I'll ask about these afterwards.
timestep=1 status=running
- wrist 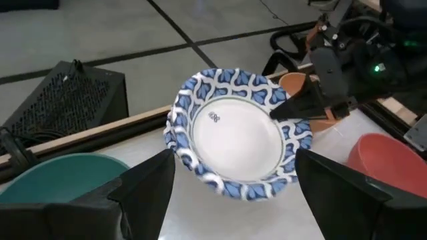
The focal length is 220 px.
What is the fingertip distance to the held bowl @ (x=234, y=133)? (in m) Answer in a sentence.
The held bowl @ (x=234, y=133) is 0.201 m away.
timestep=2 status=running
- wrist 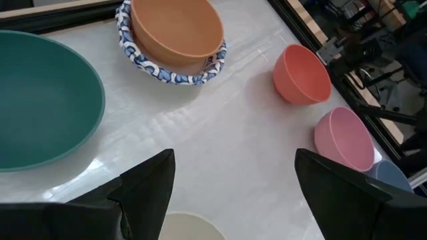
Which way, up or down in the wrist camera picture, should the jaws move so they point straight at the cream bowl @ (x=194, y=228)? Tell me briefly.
Direction: down.
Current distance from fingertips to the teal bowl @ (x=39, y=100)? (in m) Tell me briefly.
Estimated at 0.290 m.
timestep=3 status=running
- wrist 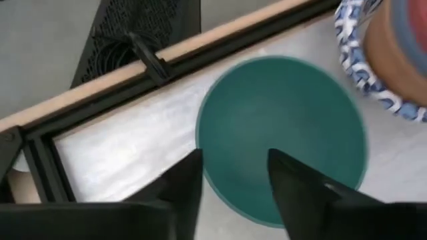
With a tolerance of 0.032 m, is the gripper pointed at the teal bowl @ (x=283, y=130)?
nope
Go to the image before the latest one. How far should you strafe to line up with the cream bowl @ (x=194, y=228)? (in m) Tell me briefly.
0.037 m to the left or so.
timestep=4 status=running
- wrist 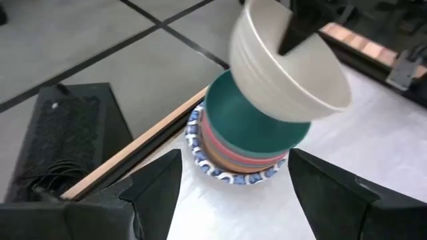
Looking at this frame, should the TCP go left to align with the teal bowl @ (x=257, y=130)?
nope
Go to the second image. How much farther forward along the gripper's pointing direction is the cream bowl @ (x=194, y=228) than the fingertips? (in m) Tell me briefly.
About 0.111 m along the axis.
